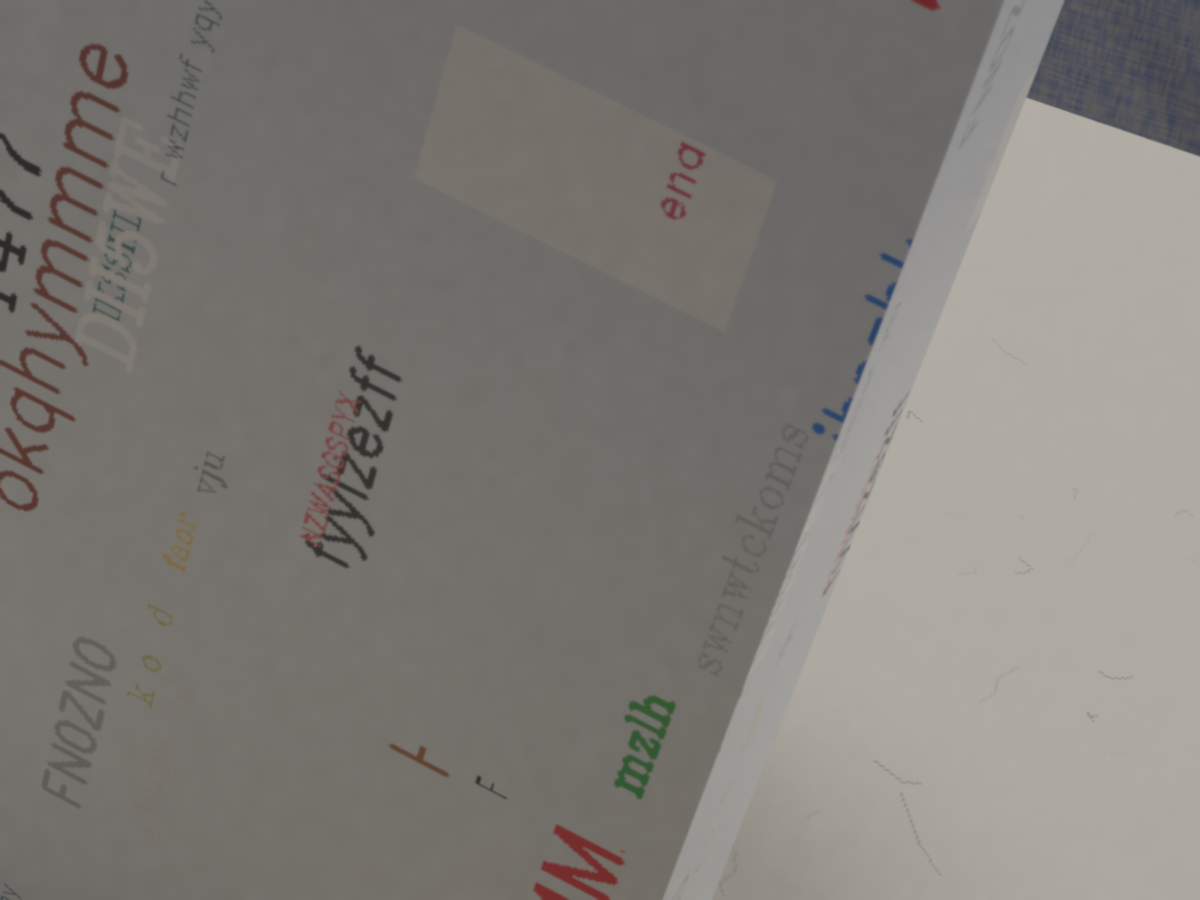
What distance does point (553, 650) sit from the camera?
0.659 m

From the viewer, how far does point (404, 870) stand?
702mm

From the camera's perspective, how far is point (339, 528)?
26.15 inches

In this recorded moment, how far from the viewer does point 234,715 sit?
27.49 inches

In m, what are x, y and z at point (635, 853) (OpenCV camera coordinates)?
(0.006, 0.064, 0.677)

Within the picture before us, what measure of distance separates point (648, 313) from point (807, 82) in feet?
0.165

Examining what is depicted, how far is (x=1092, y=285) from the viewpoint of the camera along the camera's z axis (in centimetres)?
95.8

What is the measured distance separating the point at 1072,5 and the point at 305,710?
69.63 inches

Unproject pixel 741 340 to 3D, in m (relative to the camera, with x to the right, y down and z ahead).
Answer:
(0.020, -0.016, 0.610)

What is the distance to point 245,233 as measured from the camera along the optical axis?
638mm

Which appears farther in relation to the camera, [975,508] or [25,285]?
[975,508]

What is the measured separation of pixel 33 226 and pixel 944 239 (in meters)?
0.141

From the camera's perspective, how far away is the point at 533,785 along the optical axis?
678mm

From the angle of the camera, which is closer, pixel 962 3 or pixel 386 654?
pixel 962 3

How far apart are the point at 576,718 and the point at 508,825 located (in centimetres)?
2.9

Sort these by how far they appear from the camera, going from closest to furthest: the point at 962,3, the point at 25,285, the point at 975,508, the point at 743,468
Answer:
1. the point at 962,3
2. the point at 743,468
3. the point at 25,285
4. the point at 975,508

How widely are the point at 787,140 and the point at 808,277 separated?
2.2 cm

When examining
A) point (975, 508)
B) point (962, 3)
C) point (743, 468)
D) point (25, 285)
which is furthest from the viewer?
point (975, 508)

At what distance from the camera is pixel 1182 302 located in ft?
3.154

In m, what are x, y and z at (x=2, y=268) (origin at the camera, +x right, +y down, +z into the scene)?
(-0.093, -0.028, 0.664)

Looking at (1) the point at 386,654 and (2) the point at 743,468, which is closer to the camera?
(2) the point at 743,468

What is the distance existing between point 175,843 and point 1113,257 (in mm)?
328

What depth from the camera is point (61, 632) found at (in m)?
0.705
